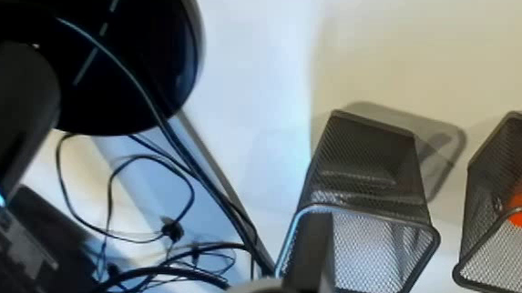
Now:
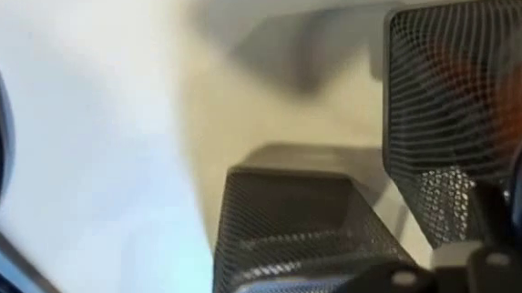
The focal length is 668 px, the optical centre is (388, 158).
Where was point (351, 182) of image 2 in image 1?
[414, 140]
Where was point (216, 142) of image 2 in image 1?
[327, 92]
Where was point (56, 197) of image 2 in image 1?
[221, 101]
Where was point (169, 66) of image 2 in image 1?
[307, 42]
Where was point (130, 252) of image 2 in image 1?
[258, 143]
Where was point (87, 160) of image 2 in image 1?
[244, 85]
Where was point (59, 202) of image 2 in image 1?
[222, 104]
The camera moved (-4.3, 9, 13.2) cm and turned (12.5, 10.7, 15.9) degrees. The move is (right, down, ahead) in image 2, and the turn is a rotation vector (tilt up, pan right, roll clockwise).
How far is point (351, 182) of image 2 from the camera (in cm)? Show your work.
Match in image 1: (414, 140)
Lens distortion: small
Corrected for the turn = (414, 140) rotated by (-12.5, -10.7, -15.9) degrees = (304, 297)
Parallax in y = 297 - 182 = 115 px
Pixels from centre = 297 - 158 = 139 px
Depth = (focal length · move down - pixels from centre · move ahead) / parallax = (668 · 9 - 139 · 13.2) / 115 = (6012 - 1834.8) / 115 = 4177.2 / 115 = 36.3 cm
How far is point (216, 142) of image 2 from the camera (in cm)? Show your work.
Match in image 1: (327, 92)
Lens distortion: small
Corrected for the turn = (327, 92) rotated by (-12.5, -10.7, -15.9) degrees = (202, 275)
Parallax in y = 275 - 142 = 133 px
Pixels from centre = 275 - 158 = 117 px
Depth = (focal length · move down - pixels from centre · move ahead) / parallax = (668 · 9 - 117 · 13.2) / 133 = (6012 - 1544.4) / 133 = 4467.6 / 133 = 33.6 cm
